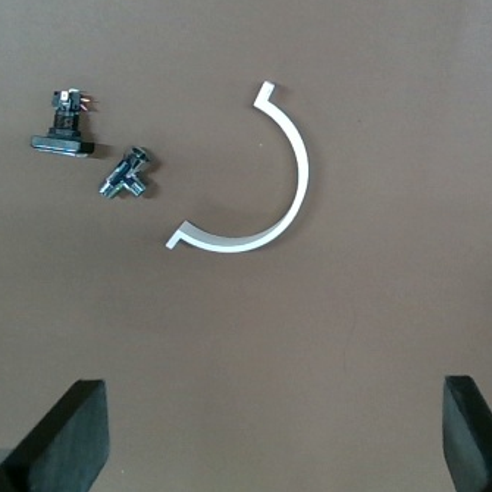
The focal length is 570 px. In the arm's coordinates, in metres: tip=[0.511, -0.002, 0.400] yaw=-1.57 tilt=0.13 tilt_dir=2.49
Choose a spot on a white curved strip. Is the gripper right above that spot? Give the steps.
White curved strip: at (187, 234)
Going straight down, the gripper lands at: (336, 158)
Error right in the picture ≈ -0.152 m
Error up in the picture ≈ -0.075 m
Picture right, in the arm's axes = (cos(yaw), sin(yaw)) = (cos(-1.57), sin(-1.57)) = (0.001, -1.000)
Picture up, in the arm's axes = (-sin(yaw), cos(yaw)) = (1.000, 0.001)
Move = error right * picture right + error up * picture up = -0.152 * (0.001, -1.000) + (-0.075) * (1.000, 0.001) = (-0.075, 0.152) m
Goal = tip + move = (0.511, -0.002) + (-0.075, 0.152) = (0.436, 0.150) m
Distance to move = sqrt((-0.075)^2 + 0.152^2) = 0.169 m
Lined up (within 0.02 m)? 0.169 >= 0.02, so no
